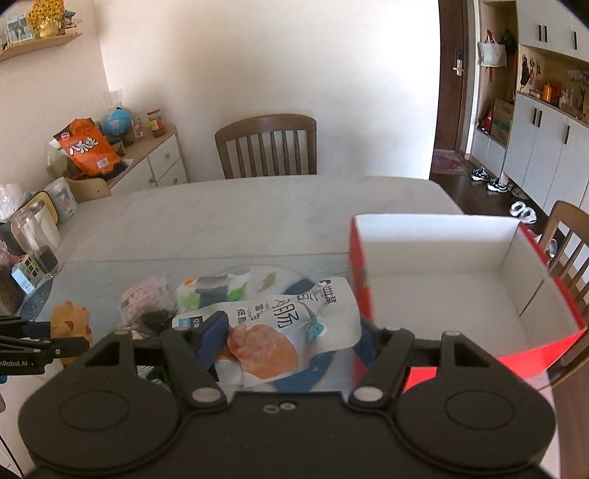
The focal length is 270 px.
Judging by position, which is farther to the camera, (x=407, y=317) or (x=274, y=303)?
(x=407, y=317)

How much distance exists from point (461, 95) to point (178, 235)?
3218mm

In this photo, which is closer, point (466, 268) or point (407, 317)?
point (407, 317)

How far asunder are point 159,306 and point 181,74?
1162 mm

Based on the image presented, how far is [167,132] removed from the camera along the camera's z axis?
46.15 inches

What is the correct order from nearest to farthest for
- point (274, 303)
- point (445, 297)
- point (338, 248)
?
1. point (274, 303)
2. point (445, 297)
3. point (338, 248)

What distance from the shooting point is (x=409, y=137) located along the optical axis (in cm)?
117.2

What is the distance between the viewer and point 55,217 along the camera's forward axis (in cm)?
60.5

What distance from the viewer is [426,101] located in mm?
1035

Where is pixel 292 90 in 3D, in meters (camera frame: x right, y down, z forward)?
(0.017, -0.723, 1.076)

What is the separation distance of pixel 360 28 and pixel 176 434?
1314 millimetres

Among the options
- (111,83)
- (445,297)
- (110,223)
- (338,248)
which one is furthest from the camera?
(111,83)

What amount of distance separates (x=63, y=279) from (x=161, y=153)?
0.803m

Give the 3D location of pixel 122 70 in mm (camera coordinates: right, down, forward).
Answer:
(-833, -911, 964)

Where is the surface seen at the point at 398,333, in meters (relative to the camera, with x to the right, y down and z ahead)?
(0.040, 0.030, 0.091)

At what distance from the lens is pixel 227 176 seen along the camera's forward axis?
1.225 meters

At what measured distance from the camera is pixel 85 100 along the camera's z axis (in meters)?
0.886

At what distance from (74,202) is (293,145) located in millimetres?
959

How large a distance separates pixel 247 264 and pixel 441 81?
3044 millimetres

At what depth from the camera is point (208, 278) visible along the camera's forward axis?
37.4 cm

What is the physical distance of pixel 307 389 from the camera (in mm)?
285

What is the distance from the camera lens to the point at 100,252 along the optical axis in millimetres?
520

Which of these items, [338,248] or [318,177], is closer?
[338,248]
